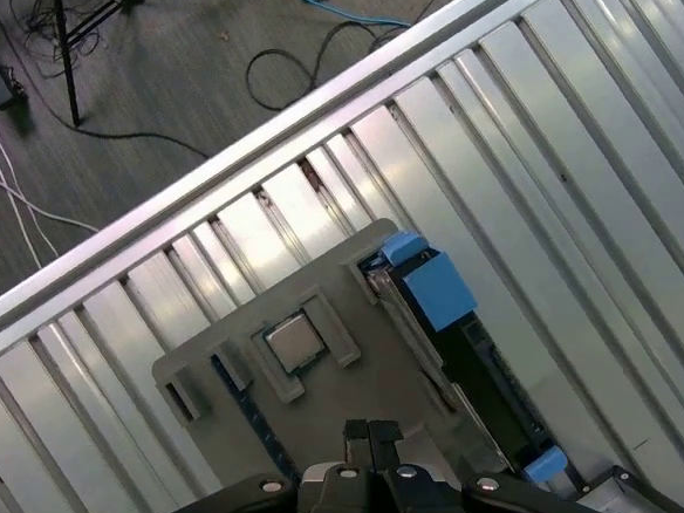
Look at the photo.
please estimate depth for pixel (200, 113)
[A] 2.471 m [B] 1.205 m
B
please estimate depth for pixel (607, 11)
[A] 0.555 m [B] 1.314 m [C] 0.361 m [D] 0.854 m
C
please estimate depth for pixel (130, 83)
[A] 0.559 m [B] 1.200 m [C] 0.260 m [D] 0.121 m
B
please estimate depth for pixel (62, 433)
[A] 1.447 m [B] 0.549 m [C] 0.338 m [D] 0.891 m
C
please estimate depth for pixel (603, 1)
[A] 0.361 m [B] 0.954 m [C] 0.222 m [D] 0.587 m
A
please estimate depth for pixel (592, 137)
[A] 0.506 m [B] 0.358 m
B
